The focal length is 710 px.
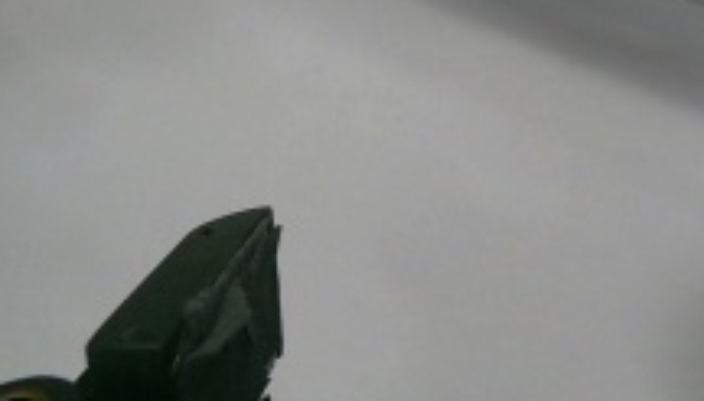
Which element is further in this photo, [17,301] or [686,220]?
[17,301]

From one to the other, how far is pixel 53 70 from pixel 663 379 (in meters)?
0.274

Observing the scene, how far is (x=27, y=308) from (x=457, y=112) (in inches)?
6.48

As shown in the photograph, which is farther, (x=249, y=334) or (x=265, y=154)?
(x=265, y=154)

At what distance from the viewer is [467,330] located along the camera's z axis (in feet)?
0.683

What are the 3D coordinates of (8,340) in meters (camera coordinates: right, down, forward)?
(-0.115, 0.048, 0.256)

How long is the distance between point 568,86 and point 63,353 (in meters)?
0.193

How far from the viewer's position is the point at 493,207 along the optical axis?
22.6cm

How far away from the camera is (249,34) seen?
0.991 ft

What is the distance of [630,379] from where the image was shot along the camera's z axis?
0.186 m

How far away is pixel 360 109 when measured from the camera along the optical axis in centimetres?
26.5

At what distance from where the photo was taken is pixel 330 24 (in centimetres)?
29.2

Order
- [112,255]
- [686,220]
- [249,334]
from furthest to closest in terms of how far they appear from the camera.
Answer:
[112,255] → [686,220] → [249,334]

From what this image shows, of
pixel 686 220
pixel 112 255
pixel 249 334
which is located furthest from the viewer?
pixel 112 255

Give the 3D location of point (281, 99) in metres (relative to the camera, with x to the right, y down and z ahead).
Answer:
(-0.026, -0.039, 0.278)

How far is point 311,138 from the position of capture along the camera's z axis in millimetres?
264

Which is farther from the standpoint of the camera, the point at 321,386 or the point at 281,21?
the point at 281,21

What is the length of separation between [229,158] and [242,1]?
0.082 m

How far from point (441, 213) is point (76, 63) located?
0.602 feet

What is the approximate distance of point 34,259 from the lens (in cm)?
27.1

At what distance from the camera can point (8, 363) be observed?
251mm

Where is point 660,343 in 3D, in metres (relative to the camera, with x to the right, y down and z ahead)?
(0.086, 0.040, 0.188)

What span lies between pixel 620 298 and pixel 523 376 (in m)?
0.037
